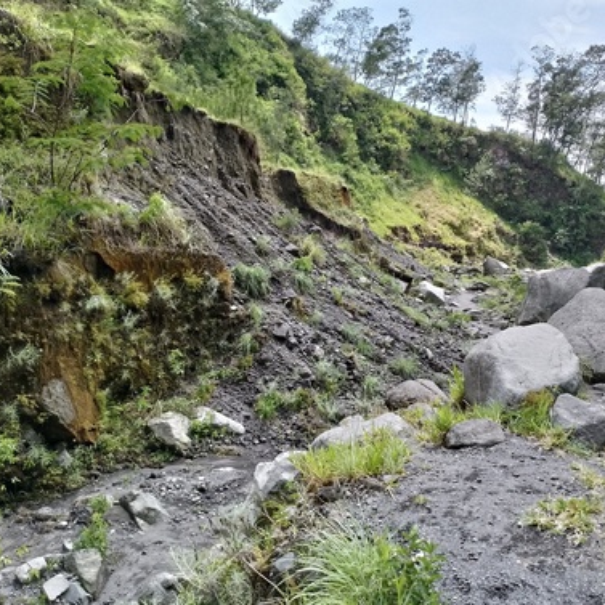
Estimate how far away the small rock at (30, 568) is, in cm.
378.1
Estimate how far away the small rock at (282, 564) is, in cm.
317.0
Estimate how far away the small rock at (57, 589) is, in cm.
361.9
